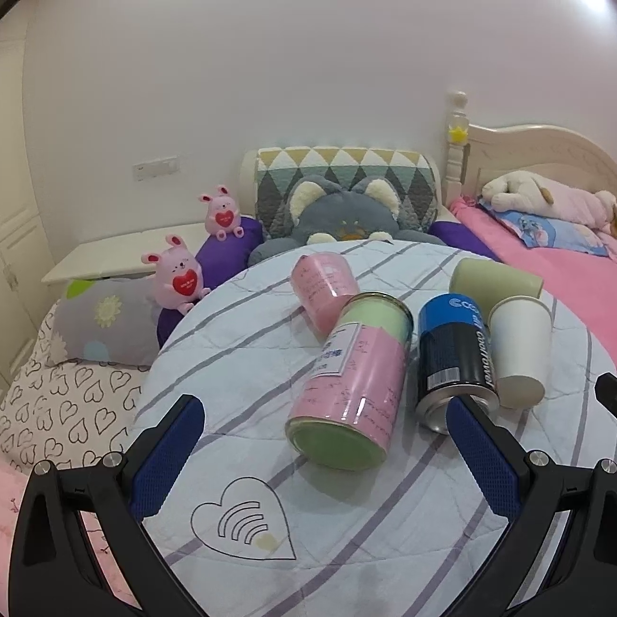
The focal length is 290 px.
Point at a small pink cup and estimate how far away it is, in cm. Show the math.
Pixel: (323, 281)
Opposite edges: (301, 303), (352, 274)
Size in the image = √((352 - 301)² + (303 - 274)²) = 59 px
Actual size ≈ 5.9 cm
Distance from the camera = focal length × actual size / size in the image = 290 × 5.9 / 59 = 29.0 cm
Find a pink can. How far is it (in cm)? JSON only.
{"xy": [341, 420], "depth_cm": 14.9}
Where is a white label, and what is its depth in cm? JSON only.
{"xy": [333, 356], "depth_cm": 19.0}
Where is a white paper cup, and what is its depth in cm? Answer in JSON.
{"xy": [520, 320], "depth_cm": 22.1}
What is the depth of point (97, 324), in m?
0.767
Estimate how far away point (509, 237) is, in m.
0.882
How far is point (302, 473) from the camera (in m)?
0.180
